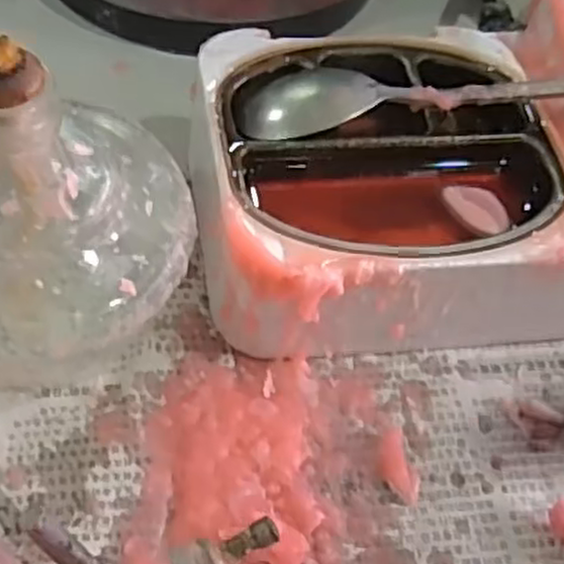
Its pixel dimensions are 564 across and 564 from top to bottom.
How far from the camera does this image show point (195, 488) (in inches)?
8.64

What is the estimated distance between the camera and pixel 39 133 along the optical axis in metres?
0.180

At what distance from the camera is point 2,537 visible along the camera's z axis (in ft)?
0.670

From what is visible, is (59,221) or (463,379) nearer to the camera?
(59,221)

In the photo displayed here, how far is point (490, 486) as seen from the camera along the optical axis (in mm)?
241

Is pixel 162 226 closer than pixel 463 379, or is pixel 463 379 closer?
pixel 162 226

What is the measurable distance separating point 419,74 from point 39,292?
0.161 metres

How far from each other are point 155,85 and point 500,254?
167 millimetres

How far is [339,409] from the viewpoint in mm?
247

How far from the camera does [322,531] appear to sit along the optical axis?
22.3 centimetres

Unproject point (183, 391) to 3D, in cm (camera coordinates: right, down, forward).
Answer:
(-3.2, 3.6, 23.6)

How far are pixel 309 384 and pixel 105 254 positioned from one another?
0.089 m

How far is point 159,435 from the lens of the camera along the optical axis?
0.227 meters

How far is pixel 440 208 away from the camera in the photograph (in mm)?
254

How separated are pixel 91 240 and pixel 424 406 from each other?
0.416ft

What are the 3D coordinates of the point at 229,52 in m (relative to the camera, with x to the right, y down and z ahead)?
(-0.019, -0.081, 0.260)

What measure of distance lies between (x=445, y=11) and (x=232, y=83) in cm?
18.2

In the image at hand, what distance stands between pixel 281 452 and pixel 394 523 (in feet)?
0.130

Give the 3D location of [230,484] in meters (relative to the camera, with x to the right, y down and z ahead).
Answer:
(-0.016, 0.061, 0.222)

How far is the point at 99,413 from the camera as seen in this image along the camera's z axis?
9.10 inches
